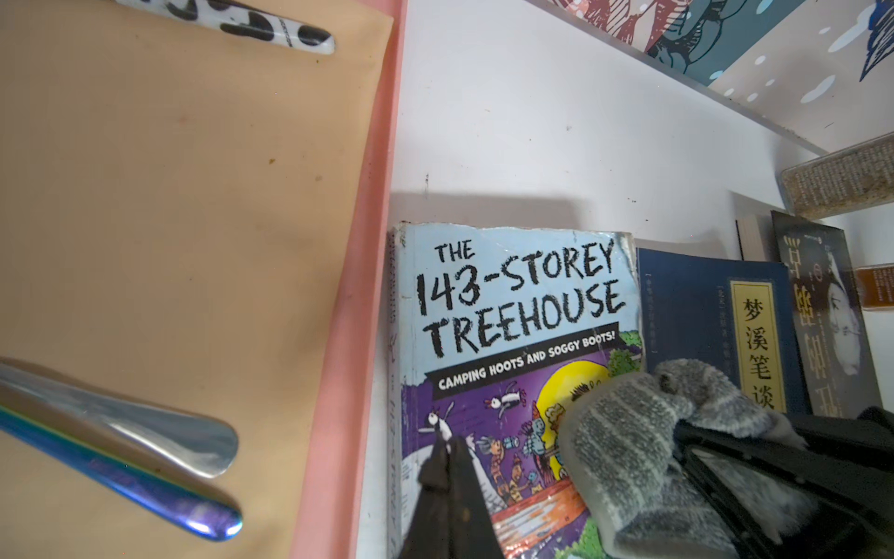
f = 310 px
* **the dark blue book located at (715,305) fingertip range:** 249 mm
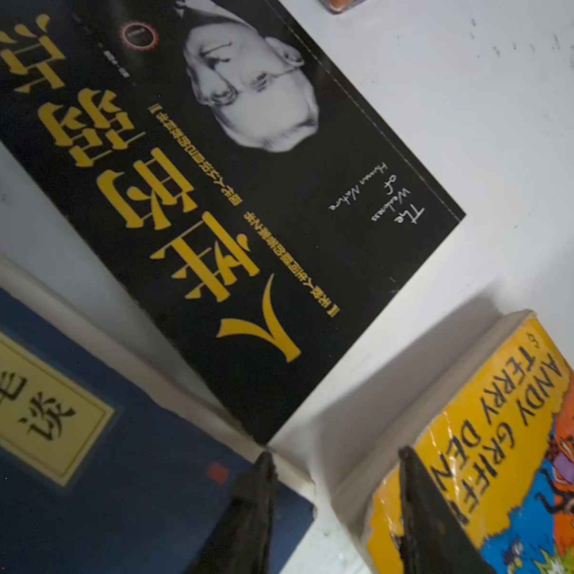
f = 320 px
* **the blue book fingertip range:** 108 mm
